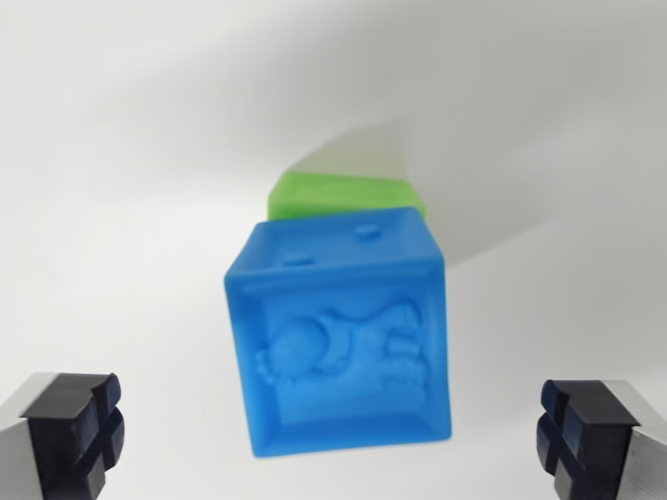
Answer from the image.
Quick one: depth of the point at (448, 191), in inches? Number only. 8.9
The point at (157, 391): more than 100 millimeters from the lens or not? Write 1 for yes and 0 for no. 1
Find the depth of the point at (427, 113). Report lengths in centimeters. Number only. 21.5
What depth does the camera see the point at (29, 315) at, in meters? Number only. 0.244
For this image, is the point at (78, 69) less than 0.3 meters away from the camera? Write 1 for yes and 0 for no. 1
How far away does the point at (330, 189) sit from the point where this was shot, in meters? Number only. 0.196
